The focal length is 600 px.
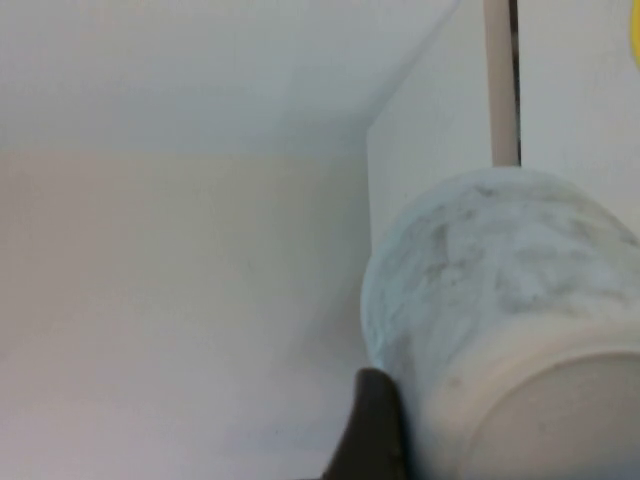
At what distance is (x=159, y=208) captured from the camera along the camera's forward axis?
938 millimetres

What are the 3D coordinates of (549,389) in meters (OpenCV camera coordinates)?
(0.034, 0.020, 0.086)

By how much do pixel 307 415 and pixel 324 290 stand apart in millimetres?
200

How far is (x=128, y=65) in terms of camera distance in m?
0.689

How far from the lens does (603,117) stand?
1.350 feet

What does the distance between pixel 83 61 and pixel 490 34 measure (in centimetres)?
43.4

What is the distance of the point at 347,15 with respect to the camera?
2.051 ft

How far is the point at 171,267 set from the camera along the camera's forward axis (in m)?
0.932

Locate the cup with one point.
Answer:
(500,290)

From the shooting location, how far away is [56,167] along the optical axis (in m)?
0.913

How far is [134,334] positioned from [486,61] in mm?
628

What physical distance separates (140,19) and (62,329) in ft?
1.609

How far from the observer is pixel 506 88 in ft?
1.841

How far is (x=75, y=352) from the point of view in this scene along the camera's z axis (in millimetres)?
888

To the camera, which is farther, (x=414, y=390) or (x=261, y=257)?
(x=261, y=257)

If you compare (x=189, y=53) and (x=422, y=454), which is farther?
(x=189, y=53)

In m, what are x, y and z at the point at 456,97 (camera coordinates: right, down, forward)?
(0.151, -0.156, 0.629)

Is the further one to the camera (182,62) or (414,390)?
(182,62)
